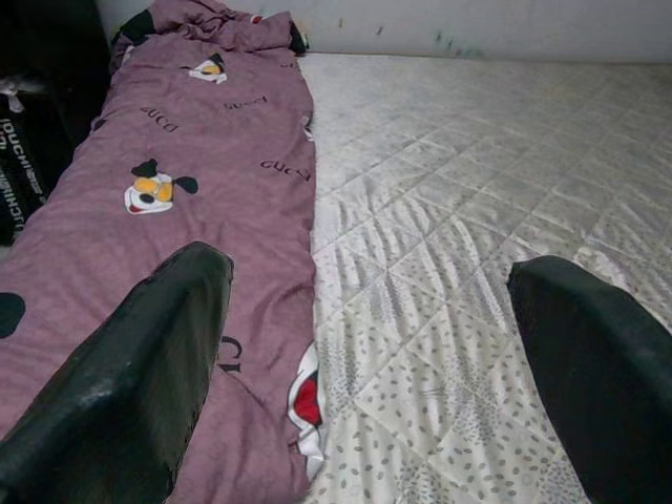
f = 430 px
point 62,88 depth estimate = 999 mm
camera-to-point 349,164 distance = 813 mm
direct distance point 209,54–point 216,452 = 977 mm
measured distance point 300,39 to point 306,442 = 1110 mm
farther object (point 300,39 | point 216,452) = point 300,39
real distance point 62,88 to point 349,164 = 726 mm
